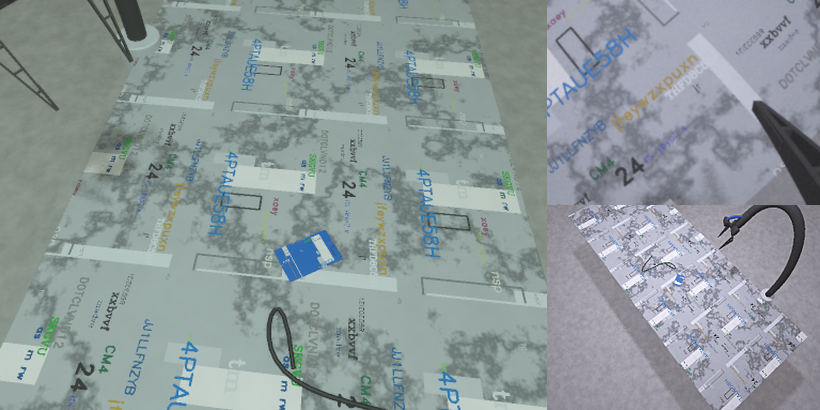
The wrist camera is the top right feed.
What's the 3D distance the spot at pixel 808,2 to the spot at pixel 751,158? Use centimetres. Format: JSON
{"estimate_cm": 20.7}

If I'm looking through this camera, how far away is the spot at pixel 599,48? Use centimetres. Format: JSON
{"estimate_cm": 36.4}

Give me the range from the camera to the spot at pixel 676,139. Use centimetres. Format: JSON
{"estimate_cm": 35.3}

What distance separates the spot at pixel 751,158 from the camera? Use centimetres. Format: JSON
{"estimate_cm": 35.1}

Quick sanity check: the spot at pixel 808,2 more than 92 cm out from the camera? Format: JSON
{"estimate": false}

what is distance of the spot at pixel 683,160 to the camera
Use centimetres. Format: JSON
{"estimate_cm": 35.1}

Work out how far the spot at pixel 619,13 is from the camera's viewpoint. Use centimetres. Format: JSON
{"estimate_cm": 36.9}

Estimate the camera's range to the spot at pixel 586,120. Use centimetres. Format: JSON
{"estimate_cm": 35.5}

